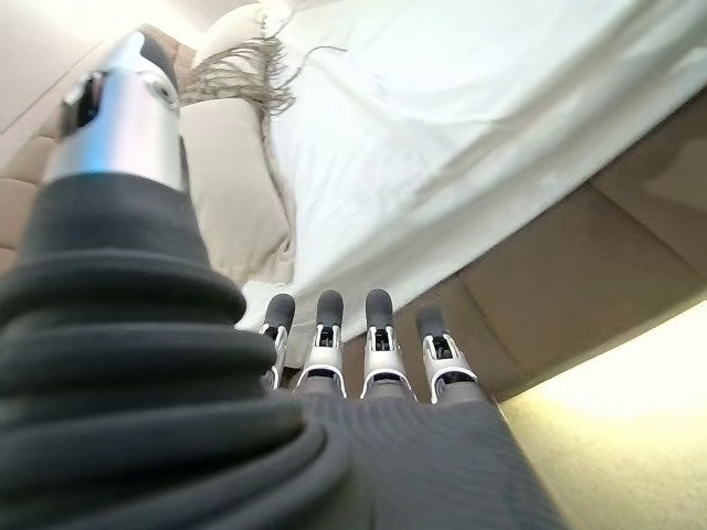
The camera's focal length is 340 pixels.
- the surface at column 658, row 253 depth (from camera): 15.7 inches
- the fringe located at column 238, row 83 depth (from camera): 39.1 inches
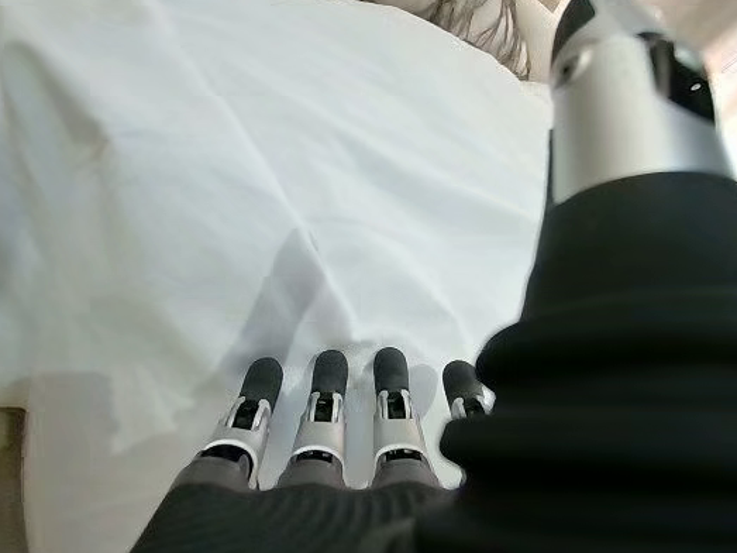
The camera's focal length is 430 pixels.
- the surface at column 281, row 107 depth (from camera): 8.8 inches
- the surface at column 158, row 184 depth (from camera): 6.6 inches
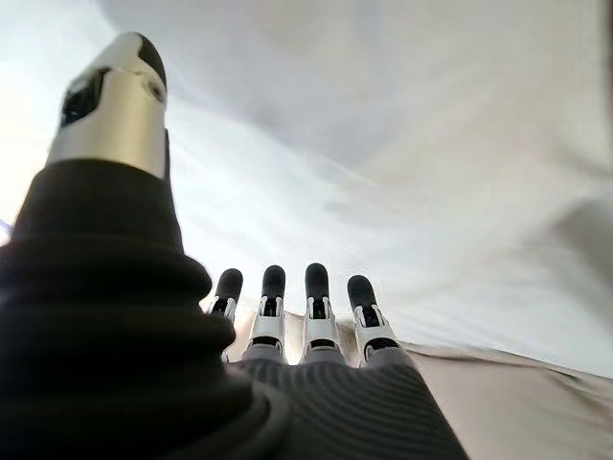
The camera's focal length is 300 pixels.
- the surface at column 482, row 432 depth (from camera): 18.4 inches
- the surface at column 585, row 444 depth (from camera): 15.5 inches
